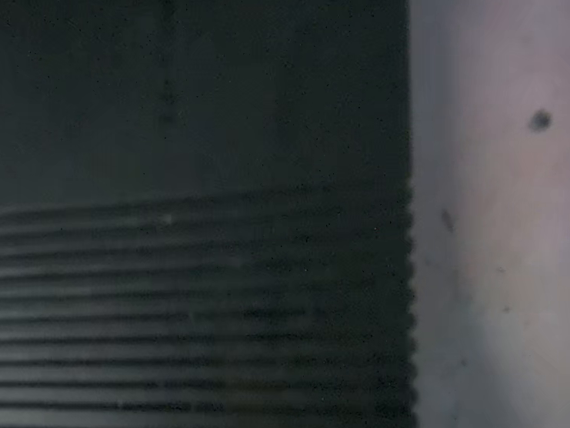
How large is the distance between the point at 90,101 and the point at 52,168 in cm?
1.1

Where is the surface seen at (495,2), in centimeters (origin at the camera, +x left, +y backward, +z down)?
(-3.2, -10.5, -3.1)

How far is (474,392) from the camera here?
0.095 metres

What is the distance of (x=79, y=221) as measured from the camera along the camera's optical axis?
74mm

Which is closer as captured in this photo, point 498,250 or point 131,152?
point 131,152

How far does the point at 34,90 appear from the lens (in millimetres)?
79

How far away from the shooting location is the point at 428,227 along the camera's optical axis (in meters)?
0.099

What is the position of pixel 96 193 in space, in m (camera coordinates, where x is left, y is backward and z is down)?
(0.028, -0.075, -0.003)

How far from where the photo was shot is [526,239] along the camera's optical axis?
0.325 ft

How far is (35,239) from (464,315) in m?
0.072

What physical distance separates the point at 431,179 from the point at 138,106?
52 mm

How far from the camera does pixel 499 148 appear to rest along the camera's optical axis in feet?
0.332

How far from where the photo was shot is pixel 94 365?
6.9cm

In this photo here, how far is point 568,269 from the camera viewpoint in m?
0.098

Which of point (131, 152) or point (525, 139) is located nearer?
point (131, 152)

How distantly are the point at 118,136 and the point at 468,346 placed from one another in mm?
66
